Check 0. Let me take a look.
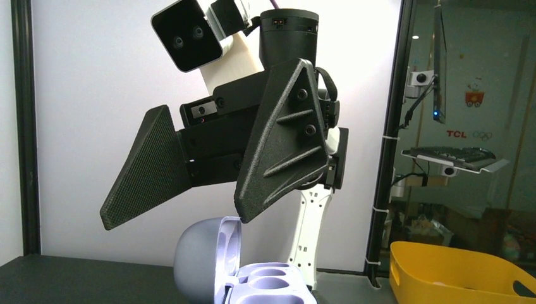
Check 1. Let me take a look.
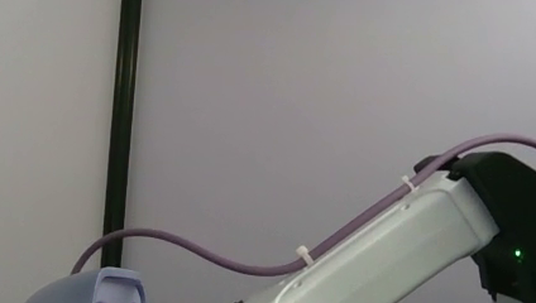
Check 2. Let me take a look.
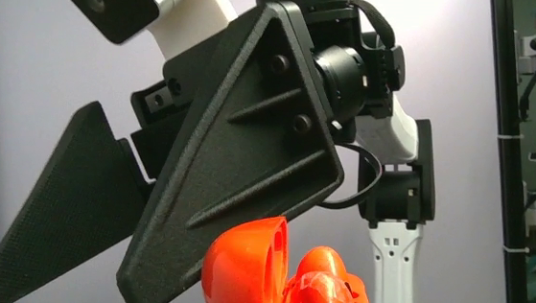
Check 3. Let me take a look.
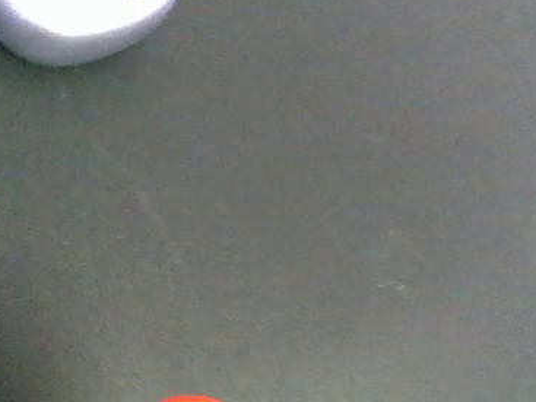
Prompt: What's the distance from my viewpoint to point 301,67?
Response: 9.1 inches

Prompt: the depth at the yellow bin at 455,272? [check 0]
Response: 29.9 inches

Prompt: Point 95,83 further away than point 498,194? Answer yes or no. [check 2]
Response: yes

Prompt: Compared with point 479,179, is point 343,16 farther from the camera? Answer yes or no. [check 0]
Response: no

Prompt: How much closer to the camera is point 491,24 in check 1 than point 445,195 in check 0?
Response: 74.3 inches

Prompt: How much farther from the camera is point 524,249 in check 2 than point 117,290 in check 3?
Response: 21.4 inches

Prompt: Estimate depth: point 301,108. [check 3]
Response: 8.9 inches

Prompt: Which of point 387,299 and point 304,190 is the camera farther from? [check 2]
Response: point 387,299

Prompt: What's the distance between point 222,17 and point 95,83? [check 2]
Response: 29.6 inches

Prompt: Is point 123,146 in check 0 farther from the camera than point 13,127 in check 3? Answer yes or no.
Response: yes

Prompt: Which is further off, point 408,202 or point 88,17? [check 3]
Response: point 408,202

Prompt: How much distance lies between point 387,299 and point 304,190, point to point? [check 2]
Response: 15.8 inches

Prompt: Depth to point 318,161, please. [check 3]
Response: 8.8 inches

